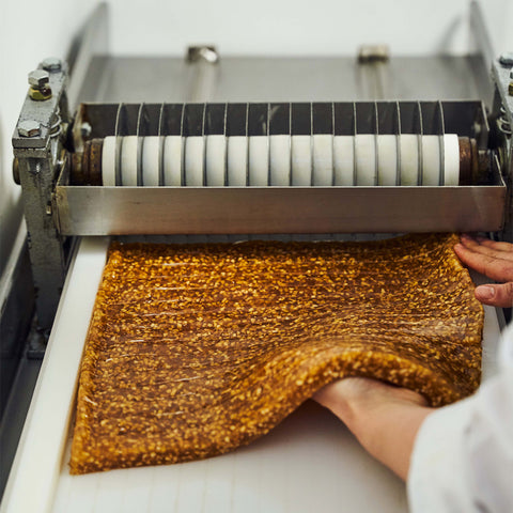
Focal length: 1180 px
**What would the roller shaft at (277, 162) measure tip to tip, in cm? Round it. Answer in JSON.**
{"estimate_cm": 36}

**how long the brushed metal panel at (277, 211) in real life
(in cm) Round it. Answer in JSON.**
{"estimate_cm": 37}

**Estimate, in the real 3D scene, the distance from the amber candy sheet at (263, 338) to the roller shaft at (277, 162). (in cm) Round it. Answer in JSON.**
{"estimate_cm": 17}

**Between the metal bracket at (43, 182) and the brushed metal panel at (277, 211), what's the distance, in cm? Round it. Answer in JSON.**
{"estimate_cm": 20}

**How far from the camera would you say the metal bracket at (43, 182) is, in cm? Round it. Answer in JSON.**
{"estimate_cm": 97}

